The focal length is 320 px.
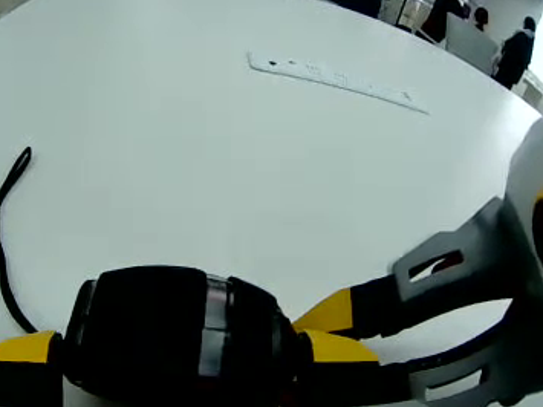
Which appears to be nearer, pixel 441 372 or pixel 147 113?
pixel 441 372

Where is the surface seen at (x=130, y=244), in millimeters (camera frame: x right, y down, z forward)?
(-83, 25, 179)

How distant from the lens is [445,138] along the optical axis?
1.377ft

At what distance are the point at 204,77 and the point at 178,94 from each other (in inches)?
1.99

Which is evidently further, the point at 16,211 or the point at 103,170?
the point at 103,170

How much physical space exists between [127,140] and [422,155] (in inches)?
12.75

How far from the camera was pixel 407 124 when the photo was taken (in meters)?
0.399

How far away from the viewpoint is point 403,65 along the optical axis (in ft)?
1.979

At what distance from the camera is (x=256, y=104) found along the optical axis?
31.7cm

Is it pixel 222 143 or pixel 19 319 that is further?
pixel 222 143

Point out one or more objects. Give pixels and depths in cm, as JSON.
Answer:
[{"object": "white table", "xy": [178, 77], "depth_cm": 31.7}, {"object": "black tape measure", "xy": [162, 329], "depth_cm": 7.9}, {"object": "power strip", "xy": [337, 81], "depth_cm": 41.7}]

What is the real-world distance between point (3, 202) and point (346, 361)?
0.220 m

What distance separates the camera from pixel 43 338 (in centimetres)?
7.7

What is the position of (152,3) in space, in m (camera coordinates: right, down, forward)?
(-0.200, -0.369, 0.481)

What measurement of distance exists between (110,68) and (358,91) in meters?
0.320

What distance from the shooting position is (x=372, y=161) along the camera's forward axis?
312 mm

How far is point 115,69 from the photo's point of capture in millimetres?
299

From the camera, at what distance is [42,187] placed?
0.181 m
